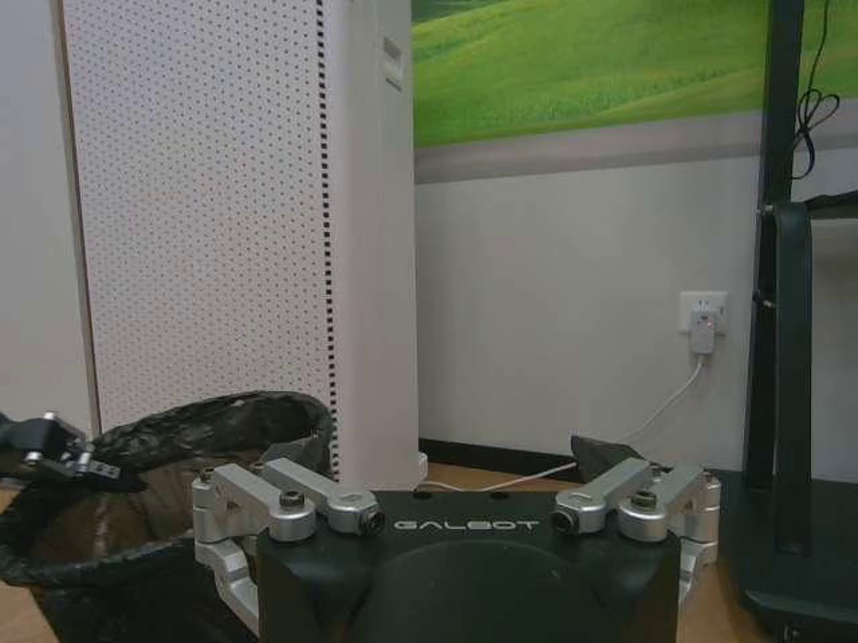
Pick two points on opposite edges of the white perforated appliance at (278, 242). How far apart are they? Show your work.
Actual span: about 58.6 cm
Endpoints: (84, 246), (411, 240)
Span in pixels = sqrt((411 - 84)^2 + (246 - 240)^2) = 327 px
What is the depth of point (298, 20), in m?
0.72
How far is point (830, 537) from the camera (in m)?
0.77
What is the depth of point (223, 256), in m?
0.82
